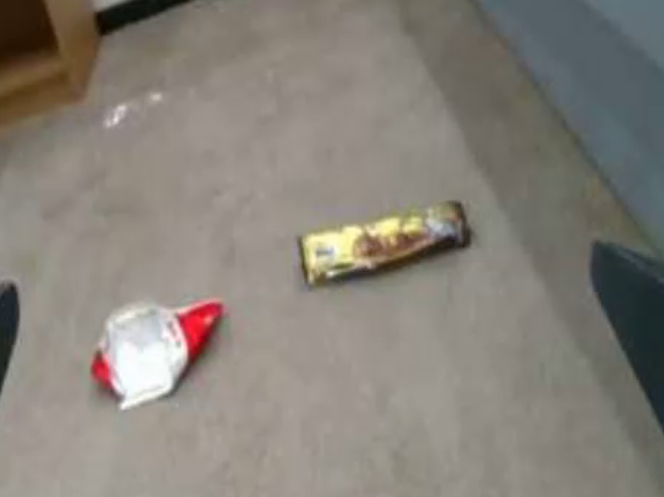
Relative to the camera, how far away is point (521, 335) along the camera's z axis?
0.754 meters

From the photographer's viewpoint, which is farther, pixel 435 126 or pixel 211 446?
pixel 435 126

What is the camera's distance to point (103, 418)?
0.804m

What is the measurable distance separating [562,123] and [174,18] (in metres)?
1.047

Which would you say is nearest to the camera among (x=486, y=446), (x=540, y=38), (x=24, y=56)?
(x=486, y=446)

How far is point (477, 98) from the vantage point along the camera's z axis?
1.100 m

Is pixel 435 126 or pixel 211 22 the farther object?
pixel 211 22

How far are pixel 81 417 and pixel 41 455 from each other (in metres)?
0.053

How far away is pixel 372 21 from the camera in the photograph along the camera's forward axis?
55.37 inches

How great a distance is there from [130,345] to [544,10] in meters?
0.590

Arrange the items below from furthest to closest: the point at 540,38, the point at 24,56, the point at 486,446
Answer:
1. the point at 24,56
2. the point at 540,38
3. the point at 486,446

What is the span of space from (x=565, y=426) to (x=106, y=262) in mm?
657

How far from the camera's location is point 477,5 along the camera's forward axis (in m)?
1.256

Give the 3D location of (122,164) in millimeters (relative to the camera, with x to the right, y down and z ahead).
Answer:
(-374, -112, 1246)

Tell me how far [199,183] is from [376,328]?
1.428 feet

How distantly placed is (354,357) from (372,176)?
29.3cm

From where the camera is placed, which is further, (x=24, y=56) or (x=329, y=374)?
(x=24, y=56)

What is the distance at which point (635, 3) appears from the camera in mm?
658

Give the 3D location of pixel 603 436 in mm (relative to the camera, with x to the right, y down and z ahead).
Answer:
(228, 119, 650)

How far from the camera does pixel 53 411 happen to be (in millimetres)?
829

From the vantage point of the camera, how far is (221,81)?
4.548ft

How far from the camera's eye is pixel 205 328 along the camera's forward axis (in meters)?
0.838

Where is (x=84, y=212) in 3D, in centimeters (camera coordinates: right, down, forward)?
(-40.9, -4.4, 115.0)
